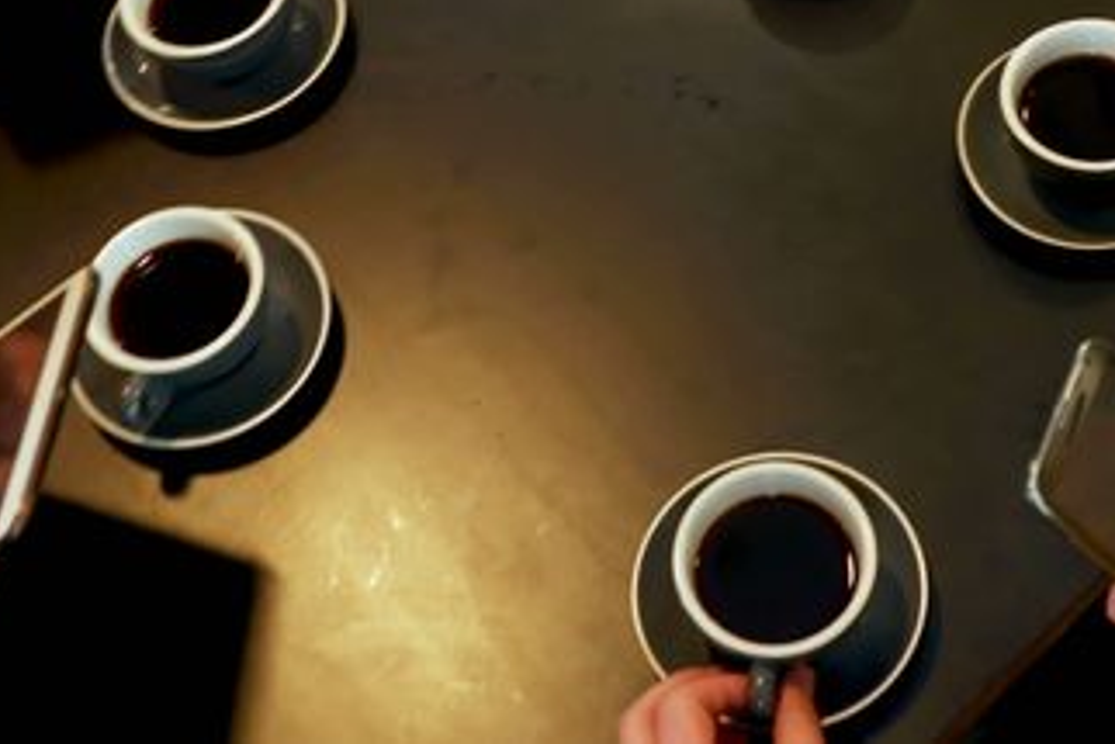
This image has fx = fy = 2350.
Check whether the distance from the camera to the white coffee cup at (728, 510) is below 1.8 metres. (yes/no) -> yes
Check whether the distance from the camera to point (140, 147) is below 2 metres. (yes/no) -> yes
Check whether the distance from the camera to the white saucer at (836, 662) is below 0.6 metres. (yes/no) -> no
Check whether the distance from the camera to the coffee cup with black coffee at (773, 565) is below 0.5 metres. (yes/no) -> no
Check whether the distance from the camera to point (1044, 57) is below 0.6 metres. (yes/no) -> no
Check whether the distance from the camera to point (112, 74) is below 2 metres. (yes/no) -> yes
